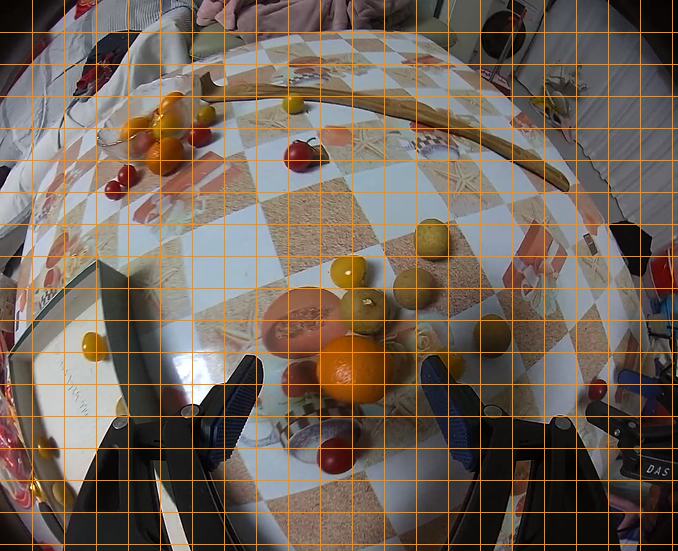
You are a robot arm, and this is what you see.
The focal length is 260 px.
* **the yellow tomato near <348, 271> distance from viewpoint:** 5.8 inches
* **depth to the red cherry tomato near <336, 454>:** 4.5 inches
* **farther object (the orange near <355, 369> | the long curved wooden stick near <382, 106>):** The long curved wooden stick
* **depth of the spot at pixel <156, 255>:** 6.3 inches
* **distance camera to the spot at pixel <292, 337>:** 5.9 inches
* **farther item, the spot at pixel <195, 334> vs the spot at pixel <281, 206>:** The spot at pixel <281, 206>
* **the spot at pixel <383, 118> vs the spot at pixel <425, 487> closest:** The spot at pixel <425, 487>
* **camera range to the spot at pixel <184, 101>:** 6.3 inches
